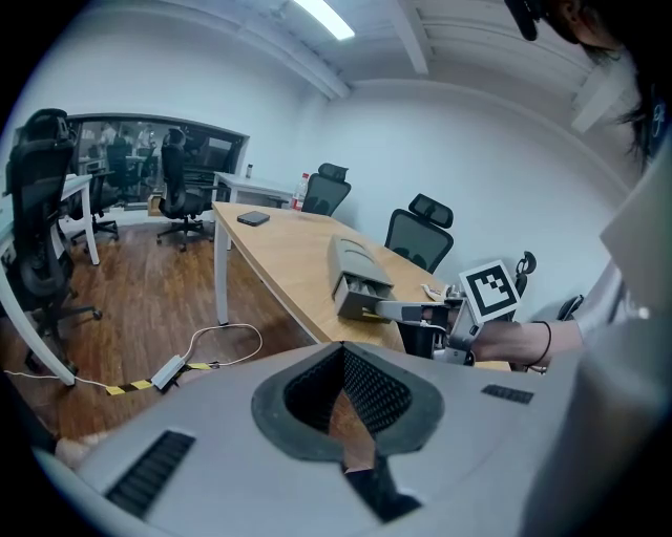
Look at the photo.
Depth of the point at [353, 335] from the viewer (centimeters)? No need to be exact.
It's about 25 cm away.
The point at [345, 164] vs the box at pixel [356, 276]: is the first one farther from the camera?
yes
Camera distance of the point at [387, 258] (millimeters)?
754 mm or so.
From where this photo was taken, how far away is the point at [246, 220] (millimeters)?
Looks like 476 mm.
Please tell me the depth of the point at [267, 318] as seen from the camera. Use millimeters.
About 1066 mm from the camera.
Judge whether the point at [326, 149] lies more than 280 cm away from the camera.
no
